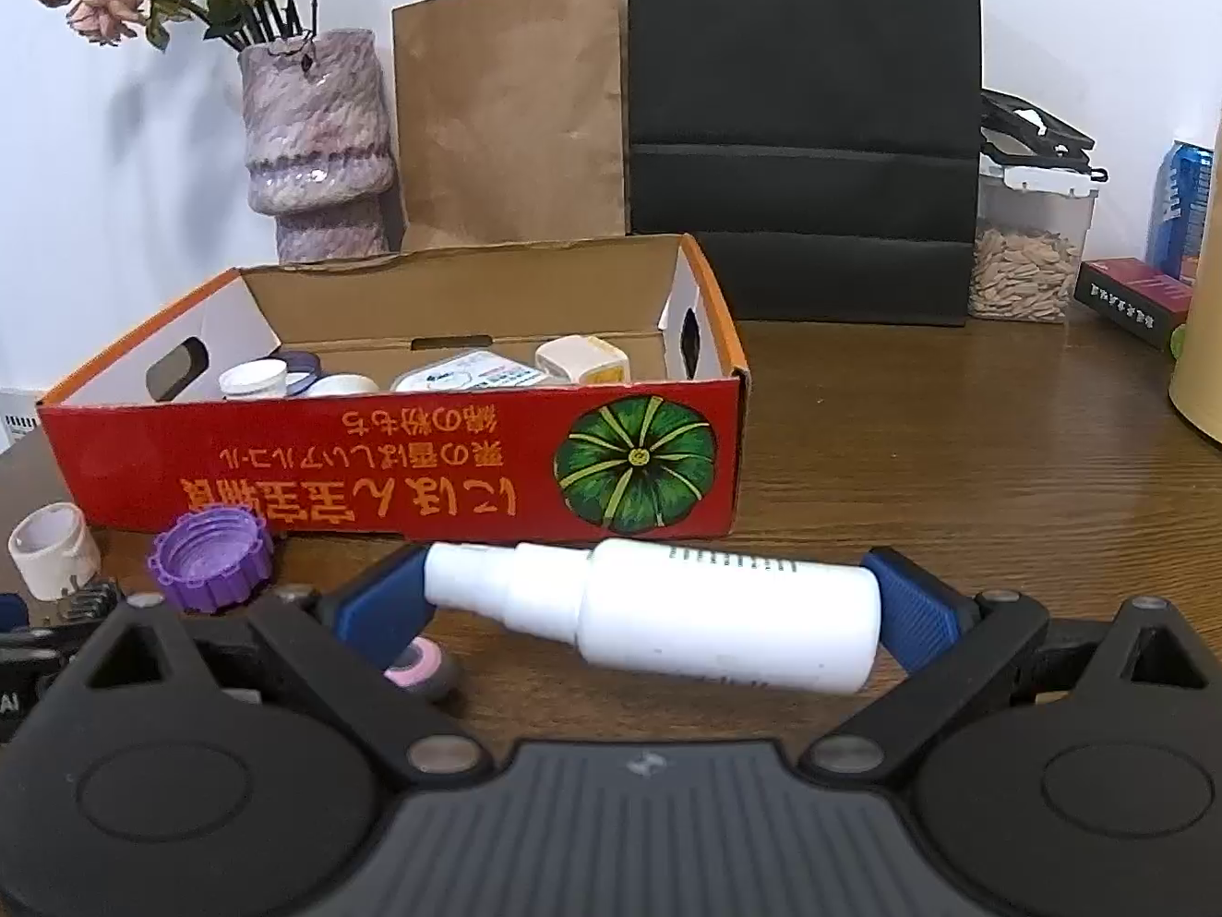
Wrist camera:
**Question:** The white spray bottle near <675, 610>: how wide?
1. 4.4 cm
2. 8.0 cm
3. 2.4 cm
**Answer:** 3.

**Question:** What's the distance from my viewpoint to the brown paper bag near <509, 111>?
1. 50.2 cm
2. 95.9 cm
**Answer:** 1.

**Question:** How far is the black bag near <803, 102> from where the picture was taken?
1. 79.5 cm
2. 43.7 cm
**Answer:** 2.

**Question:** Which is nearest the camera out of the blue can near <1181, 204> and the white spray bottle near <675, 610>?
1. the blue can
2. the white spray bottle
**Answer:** 2.

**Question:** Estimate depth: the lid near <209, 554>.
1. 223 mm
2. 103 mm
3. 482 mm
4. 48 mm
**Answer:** 1.

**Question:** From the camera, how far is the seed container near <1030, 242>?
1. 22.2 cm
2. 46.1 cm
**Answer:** 2.

